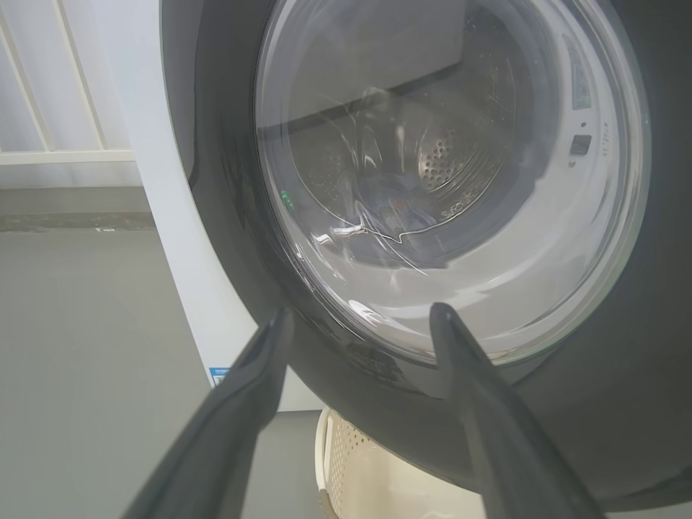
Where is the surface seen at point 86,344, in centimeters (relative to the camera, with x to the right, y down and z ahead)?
(-51.9, 17.0, 71.1)

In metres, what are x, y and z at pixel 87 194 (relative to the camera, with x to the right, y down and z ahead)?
(-0.763, -0.190, 1.074)

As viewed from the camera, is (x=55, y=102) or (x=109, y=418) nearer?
(x=109, y=418)

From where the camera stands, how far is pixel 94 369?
66.4cm

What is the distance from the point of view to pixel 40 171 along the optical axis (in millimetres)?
1043

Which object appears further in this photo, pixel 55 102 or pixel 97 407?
pixel 55 102

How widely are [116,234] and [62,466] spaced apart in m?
0.689

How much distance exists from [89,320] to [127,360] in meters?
0.163

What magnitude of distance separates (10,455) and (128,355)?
22.7 cm

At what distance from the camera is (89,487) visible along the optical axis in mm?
487

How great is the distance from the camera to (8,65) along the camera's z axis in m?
0.877

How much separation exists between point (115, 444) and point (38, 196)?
87.0 cm

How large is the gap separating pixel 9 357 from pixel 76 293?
19.7 centimetres

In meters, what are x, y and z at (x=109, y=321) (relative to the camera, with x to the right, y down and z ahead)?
(-0.508, 0.135, 0.771)

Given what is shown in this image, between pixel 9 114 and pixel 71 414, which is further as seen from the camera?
pixel 9 114

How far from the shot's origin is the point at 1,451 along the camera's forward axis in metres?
0.515

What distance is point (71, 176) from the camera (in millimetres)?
1057

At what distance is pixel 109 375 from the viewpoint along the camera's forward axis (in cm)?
65.6

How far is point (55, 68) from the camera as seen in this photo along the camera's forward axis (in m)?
0.886

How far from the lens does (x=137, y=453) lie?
536 millimetres

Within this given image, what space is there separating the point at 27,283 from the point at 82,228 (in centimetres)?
24.8
